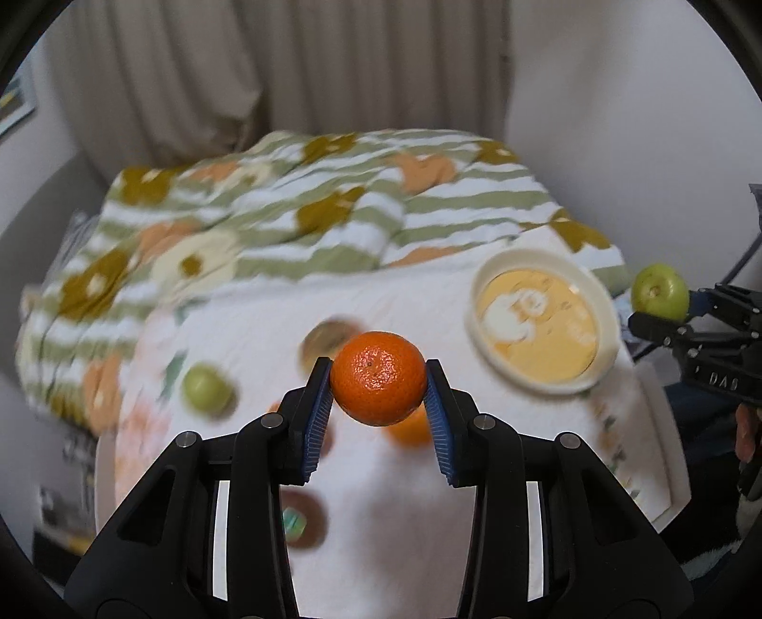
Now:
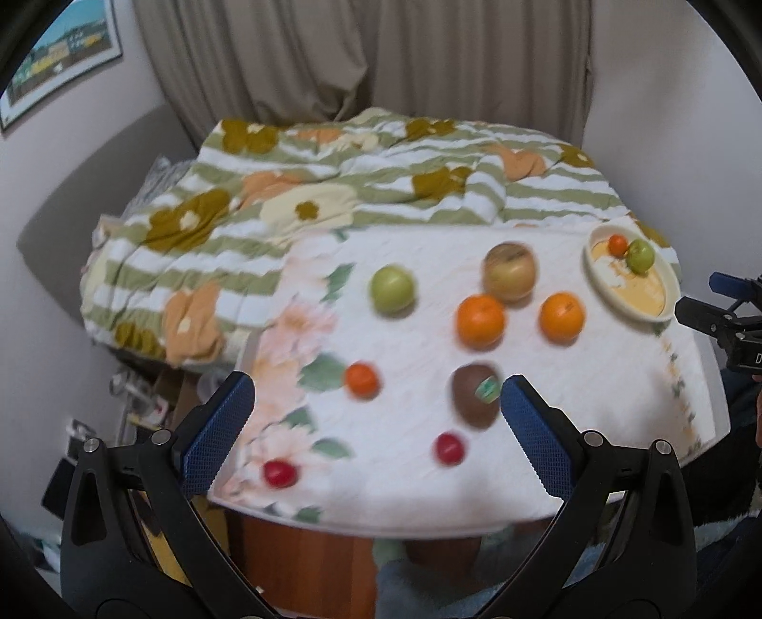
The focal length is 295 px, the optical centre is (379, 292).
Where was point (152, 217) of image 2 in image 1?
[64, 285]
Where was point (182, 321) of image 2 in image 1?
[96, 394]
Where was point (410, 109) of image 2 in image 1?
[313, 126]
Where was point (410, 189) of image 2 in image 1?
[292, 226]
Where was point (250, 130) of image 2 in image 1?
[146, 178]
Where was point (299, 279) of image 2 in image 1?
[144, 372]
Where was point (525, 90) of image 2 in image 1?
[437, 87]
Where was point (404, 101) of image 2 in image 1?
[305, 119]
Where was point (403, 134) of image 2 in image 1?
[298, 158]
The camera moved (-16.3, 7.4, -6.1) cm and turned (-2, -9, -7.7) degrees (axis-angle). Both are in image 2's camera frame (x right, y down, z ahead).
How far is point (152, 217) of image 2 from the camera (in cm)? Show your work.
In image 1: (64, 285)
Lens distortion: too large to triangulate
Depth ≈ 71.0 cm
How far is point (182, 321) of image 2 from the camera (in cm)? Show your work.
In image 1: (96, 394)
Lens distortion: too large to triangulate
Depth ≈ 61.4 cm
